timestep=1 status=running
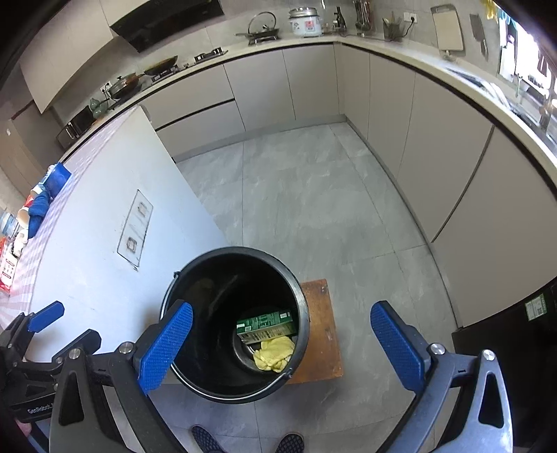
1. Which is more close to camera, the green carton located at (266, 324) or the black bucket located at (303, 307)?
black bucket
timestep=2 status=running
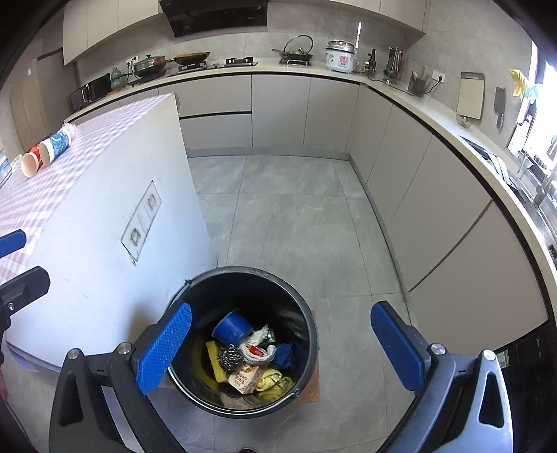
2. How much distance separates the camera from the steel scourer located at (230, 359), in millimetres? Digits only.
376
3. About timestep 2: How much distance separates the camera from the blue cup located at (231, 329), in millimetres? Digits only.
393
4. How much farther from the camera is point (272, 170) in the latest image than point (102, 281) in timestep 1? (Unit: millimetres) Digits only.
1385
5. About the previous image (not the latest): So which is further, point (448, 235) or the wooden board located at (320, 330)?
point (448, 235)
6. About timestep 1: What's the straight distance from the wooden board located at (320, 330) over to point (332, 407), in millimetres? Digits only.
533
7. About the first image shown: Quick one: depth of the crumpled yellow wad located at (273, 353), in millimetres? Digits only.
409
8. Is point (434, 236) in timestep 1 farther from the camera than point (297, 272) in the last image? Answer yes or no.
no
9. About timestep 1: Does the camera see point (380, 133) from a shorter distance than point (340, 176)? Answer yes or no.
yes
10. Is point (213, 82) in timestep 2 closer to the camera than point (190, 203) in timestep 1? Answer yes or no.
no
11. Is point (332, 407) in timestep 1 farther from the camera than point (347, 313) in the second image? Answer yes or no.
no
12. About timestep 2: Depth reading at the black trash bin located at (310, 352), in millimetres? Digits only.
269
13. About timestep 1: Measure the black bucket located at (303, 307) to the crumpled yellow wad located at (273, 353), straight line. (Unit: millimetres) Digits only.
209
